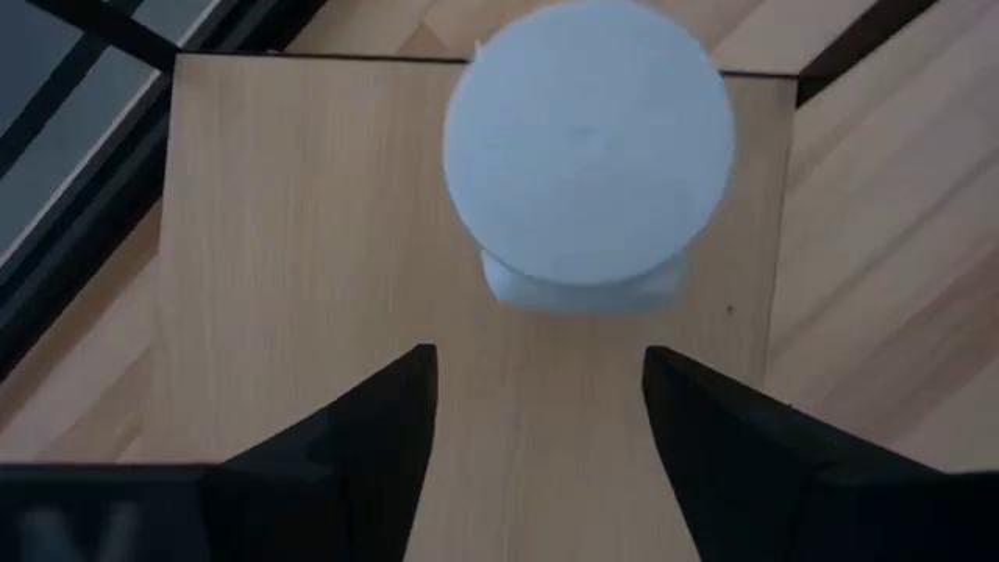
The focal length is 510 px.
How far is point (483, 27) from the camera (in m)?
0.197
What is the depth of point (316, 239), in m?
0.161
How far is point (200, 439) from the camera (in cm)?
16.8
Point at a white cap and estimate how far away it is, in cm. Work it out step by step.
Location: (590, 135)
Edge pixels: (445, 142), (732, 142)
Apparent size = 732 - 445 = 287 px
Physical size ≈ 3.7 cm
Depth = focal length · physical size / apparent size = 510 · 3.7 / 287 = 6.6 cm
